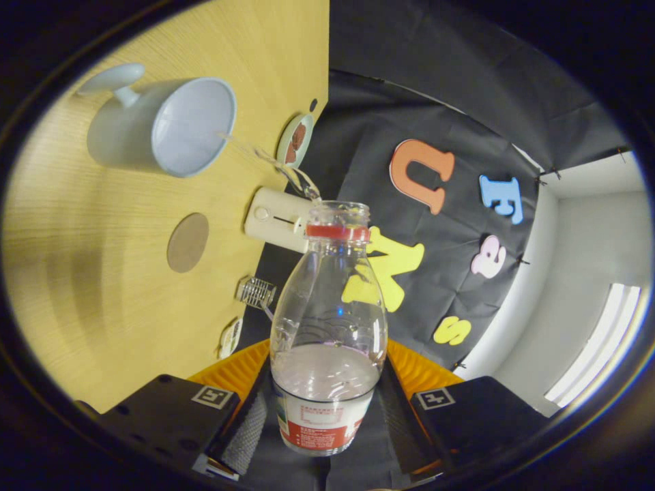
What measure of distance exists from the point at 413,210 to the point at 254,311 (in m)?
0.799

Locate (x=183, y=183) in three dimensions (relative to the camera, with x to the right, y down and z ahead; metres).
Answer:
(-0.167, -0.085, 0.213)

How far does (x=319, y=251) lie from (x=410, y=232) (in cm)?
82.8

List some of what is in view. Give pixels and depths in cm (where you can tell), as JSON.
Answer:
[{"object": "round brown coaster", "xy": [187, 242], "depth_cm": 26.7}, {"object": "clear stream", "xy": [269, 164]}, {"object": "white box", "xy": [279, 220], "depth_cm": 45.0}, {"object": "pale cup", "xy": [163, 126]}, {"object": "wooden table", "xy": [87, 286]}, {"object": "clear bottle", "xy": [327, 320]}]

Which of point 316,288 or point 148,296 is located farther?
point 148,296

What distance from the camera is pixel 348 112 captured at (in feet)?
2.419

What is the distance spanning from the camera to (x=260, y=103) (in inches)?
11.03

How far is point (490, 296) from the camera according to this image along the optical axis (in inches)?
38.34

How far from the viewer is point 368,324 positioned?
0.306 feet

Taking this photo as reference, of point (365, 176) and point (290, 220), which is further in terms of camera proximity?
point (365, 176)

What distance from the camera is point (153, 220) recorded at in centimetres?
18.1

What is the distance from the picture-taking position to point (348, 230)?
3.78 inches

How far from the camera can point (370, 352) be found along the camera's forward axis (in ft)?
0.297

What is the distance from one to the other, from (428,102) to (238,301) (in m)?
1.209

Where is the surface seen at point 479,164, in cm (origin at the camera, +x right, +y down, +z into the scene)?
(73.2, -45.8, 83.2)

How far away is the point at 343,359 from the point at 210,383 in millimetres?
64

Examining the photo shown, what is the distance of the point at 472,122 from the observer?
741 millimetres

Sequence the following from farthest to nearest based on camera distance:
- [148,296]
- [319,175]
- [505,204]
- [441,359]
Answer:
[441,359], [505,204], [319,175], [148,296]
